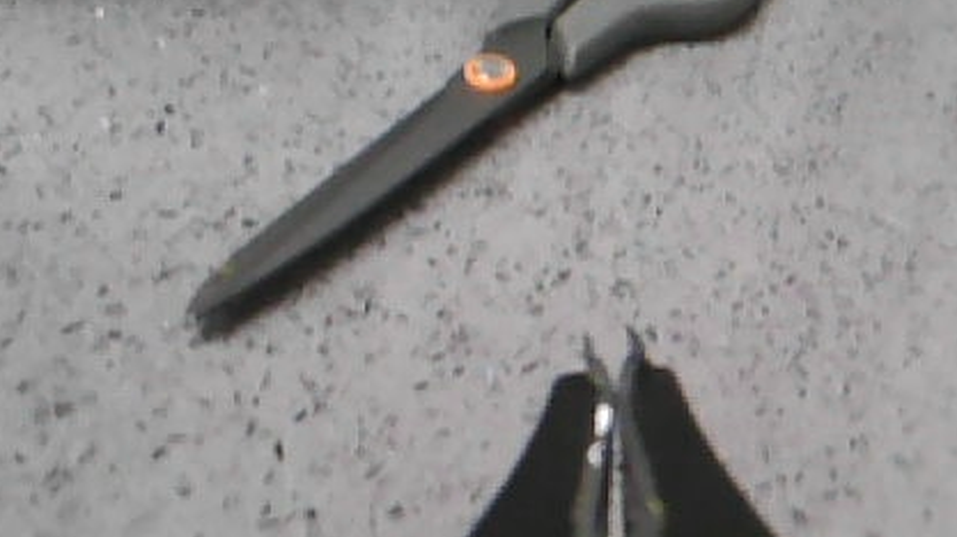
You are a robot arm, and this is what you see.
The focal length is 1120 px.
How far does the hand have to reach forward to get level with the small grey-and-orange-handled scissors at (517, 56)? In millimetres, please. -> about 122 millimetres
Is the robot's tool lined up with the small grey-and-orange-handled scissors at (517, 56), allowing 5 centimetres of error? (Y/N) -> Y
